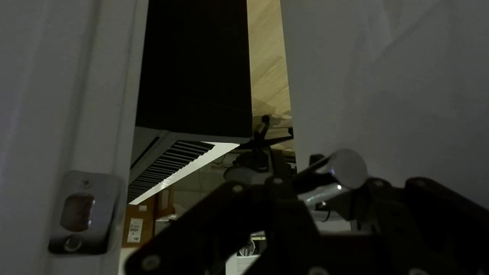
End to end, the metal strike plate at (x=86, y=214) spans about 56 mm.
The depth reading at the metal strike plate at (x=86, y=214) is 199 mm.
